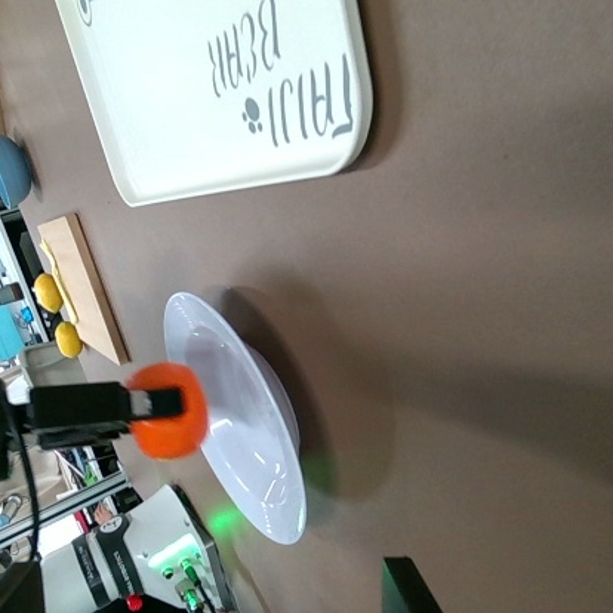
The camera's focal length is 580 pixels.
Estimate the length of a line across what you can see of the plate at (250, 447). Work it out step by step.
True size: about 20.1 cm
Edge pixels: (199, 298), (289, 544)
Size in pixels = sqrt((289 - 199)^2 + (544 - 298)^2) = 262 px
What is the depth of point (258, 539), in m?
0.648
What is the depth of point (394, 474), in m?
0.340
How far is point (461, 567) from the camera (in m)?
0.314
